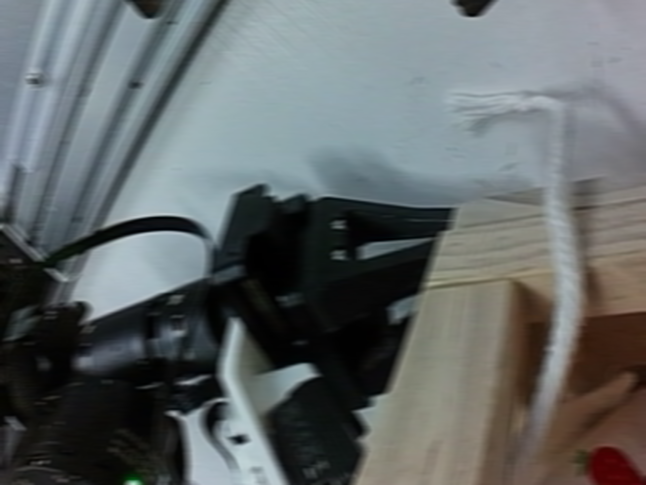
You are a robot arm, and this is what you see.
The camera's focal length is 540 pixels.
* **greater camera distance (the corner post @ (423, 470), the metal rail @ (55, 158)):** The metal rail.
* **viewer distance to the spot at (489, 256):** 128 mm.
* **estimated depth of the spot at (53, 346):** 242 mm.
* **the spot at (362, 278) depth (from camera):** 190 mm.
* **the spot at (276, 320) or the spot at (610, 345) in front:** The spot at (610, 345).
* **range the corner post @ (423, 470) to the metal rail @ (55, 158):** 330 mm.
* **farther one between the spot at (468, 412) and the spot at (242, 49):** The spot at (242, 49).
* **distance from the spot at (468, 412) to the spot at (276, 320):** 114 mm.
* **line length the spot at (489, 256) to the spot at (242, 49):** 172 mm.
